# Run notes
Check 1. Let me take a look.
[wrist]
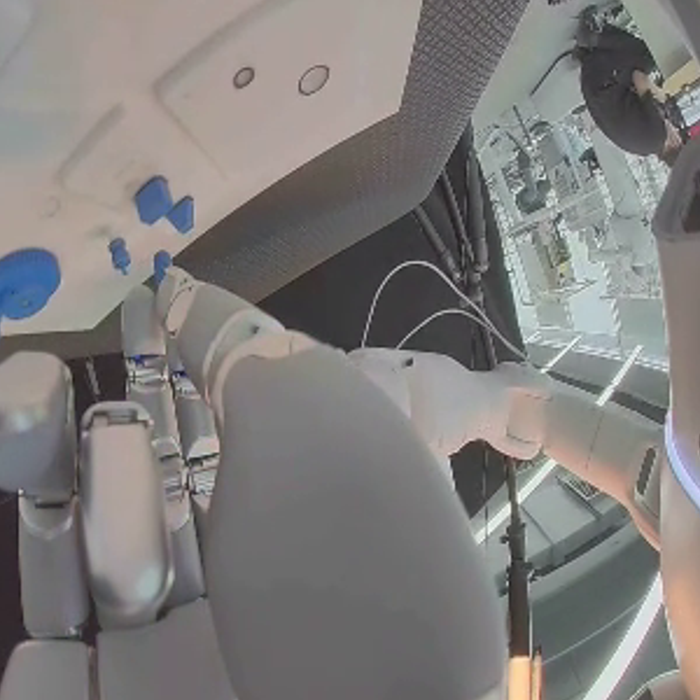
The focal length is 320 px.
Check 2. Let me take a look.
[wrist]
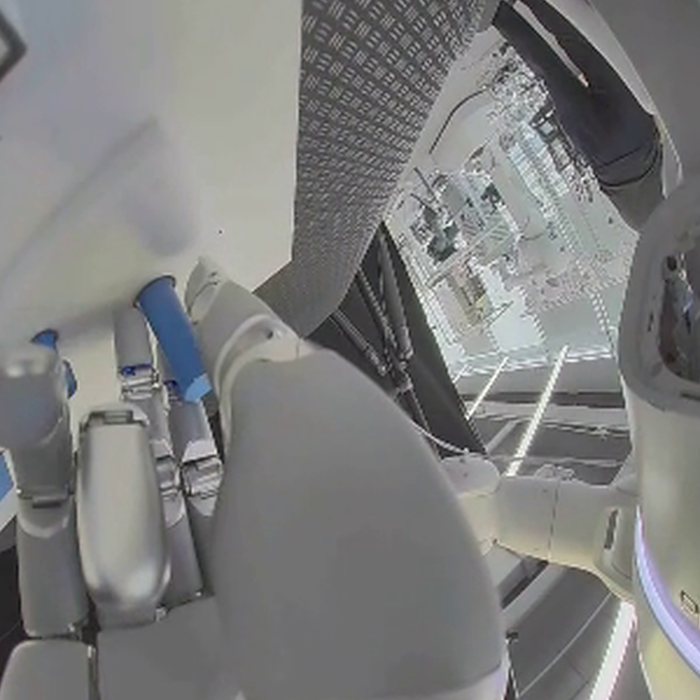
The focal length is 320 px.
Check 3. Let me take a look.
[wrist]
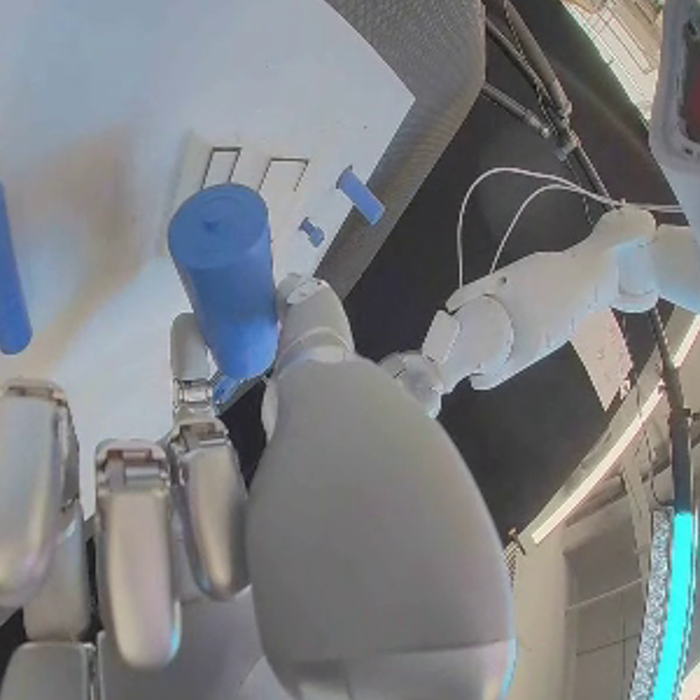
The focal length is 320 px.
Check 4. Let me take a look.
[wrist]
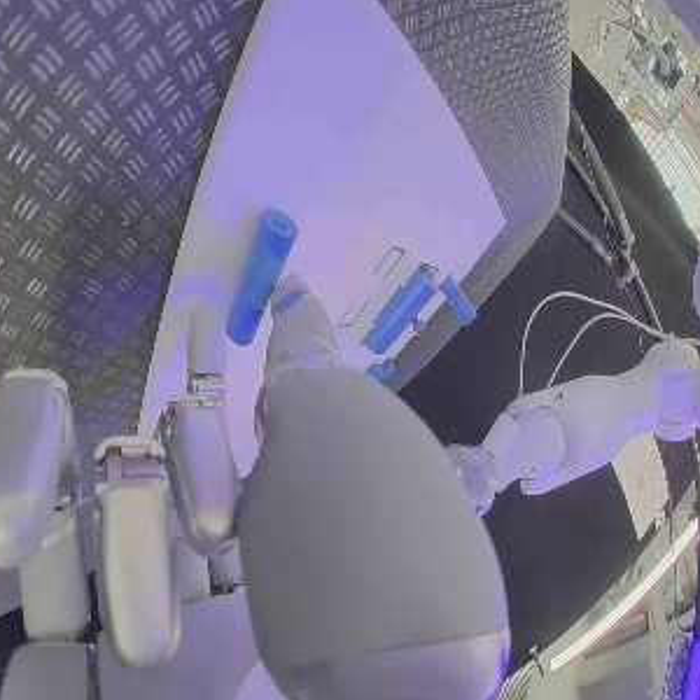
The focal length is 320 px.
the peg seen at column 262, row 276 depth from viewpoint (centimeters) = 11.1
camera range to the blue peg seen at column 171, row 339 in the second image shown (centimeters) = 10.8
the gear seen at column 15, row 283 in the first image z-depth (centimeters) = 12.7
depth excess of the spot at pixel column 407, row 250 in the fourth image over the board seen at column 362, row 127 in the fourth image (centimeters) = 7.8
